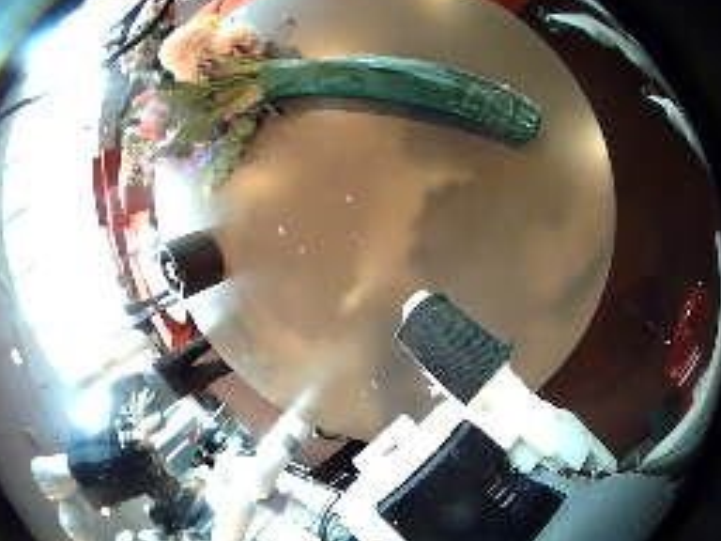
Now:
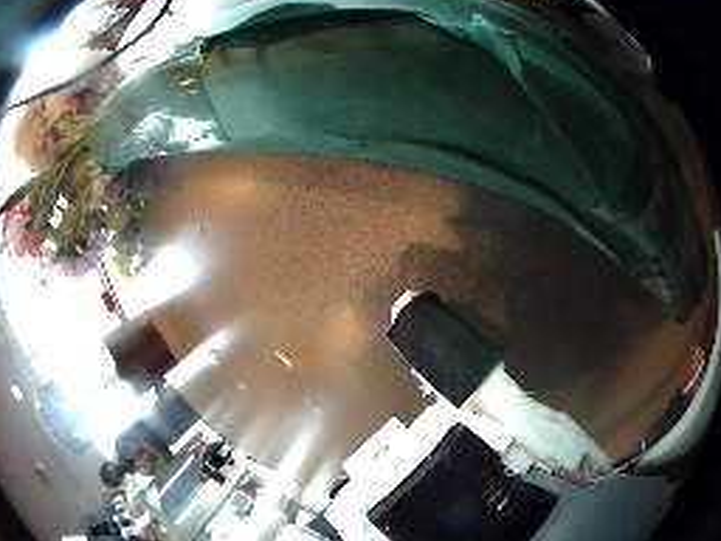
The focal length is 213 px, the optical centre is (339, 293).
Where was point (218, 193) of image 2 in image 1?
[336, 115]
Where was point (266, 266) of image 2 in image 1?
[356, 144]
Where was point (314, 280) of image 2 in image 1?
[378, 146]
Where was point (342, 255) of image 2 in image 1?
[391, 135]
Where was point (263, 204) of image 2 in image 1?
[360, 119]
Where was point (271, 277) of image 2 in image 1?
[357, 149]
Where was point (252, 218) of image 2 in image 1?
[353, 124]
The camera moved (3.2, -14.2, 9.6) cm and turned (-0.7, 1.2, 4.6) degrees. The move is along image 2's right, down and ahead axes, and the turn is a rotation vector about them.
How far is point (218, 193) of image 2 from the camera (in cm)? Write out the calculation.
In image 1: (336, 115)
Lens distortion: too large to triangulate
Estimated depth ~ 8.2 cm
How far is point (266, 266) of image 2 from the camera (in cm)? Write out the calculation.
In image 1: (356, 144)
Lens distortion: too large to triangulate
Estimated depth ~ 9.0 cm
